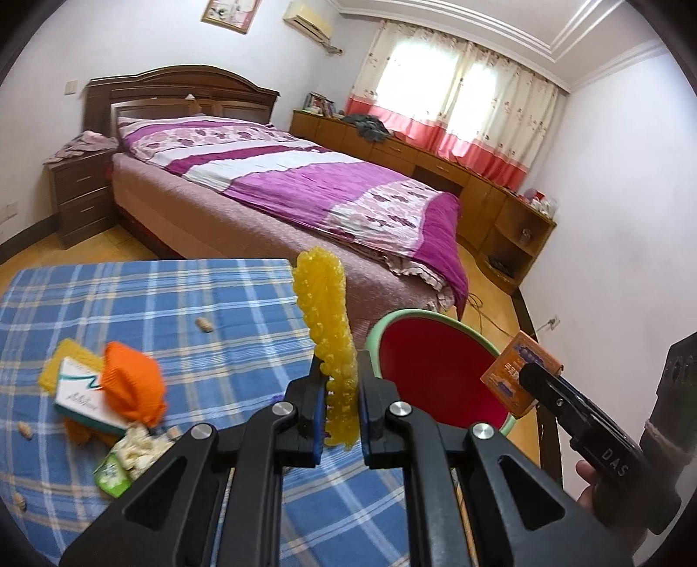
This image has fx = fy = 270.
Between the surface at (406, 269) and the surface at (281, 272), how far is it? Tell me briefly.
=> Looks like 0.402 m.
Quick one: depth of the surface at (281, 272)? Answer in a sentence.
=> I'd estimate 0.452 m.
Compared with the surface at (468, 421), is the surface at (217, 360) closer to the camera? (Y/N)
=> Y
